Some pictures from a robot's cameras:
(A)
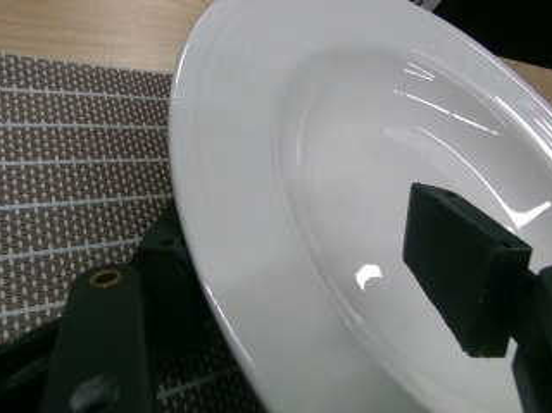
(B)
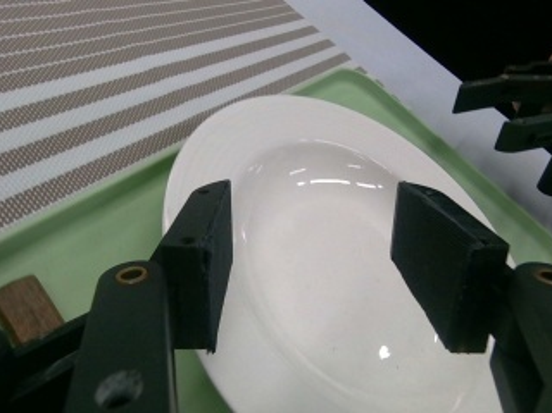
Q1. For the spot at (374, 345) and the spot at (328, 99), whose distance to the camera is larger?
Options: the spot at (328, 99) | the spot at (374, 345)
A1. the spot at (328, 99)

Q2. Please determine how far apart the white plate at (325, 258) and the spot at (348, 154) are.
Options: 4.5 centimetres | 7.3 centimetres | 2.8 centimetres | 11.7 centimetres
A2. 7.3 centimetres

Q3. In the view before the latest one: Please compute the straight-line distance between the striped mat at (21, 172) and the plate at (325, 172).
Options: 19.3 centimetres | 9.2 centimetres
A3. 9.2 centimetres

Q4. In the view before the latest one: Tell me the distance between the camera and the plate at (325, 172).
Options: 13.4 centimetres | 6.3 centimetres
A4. 13.4 centimetres

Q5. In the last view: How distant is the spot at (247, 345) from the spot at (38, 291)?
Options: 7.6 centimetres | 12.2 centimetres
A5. 7.6 centimetres

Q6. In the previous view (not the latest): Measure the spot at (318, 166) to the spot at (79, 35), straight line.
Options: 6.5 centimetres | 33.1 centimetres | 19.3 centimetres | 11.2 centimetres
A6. 11.2 centimetres

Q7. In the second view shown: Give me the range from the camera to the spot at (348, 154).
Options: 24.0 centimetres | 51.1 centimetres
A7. 24.0 centimetres

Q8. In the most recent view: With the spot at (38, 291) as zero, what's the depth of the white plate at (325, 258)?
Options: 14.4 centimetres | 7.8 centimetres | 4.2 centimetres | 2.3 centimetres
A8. 7.8 centimetres

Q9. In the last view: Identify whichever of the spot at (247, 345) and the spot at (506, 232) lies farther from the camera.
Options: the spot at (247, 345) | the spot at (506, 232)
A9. the spot at (506, 232)

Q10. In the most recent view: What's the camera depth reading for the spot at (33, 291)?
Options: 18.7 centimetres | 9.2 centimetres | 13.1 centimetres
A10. 13.1 centimetres

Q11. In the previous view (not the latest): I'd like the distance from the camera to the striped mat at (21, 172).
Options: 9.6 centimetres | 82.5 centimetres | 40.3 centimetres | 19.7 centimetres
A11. 9.6 centimetres

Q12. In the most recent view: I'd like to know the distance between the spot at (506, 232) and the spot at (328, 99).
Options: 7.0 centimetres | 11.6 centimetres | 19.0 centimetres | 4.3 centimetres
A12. 19.0 centimetres

